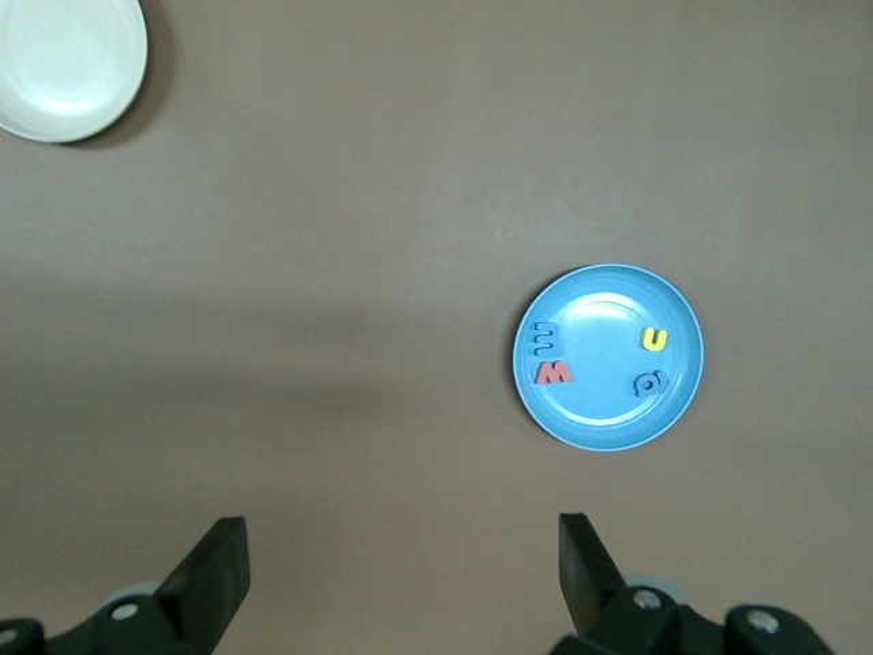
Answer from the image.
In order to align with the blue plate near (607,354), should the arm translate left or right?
right
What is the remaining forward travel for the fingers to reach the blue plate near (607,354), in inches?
15.6
